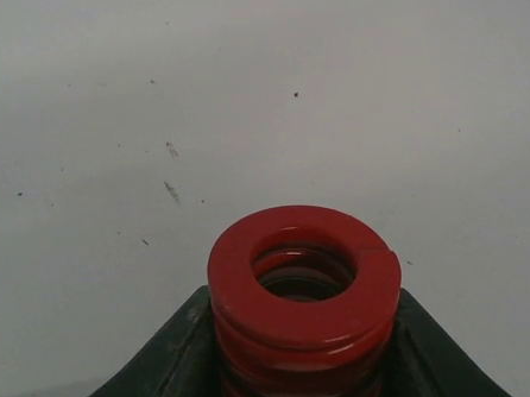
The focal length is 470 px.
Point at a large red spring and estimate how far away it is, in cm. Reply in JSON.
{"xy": [304, 282], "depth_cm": 9.4}
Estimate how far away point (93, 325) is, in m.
0.17
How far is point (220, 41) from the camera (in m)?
0.28
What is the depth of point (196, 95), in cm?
24.7
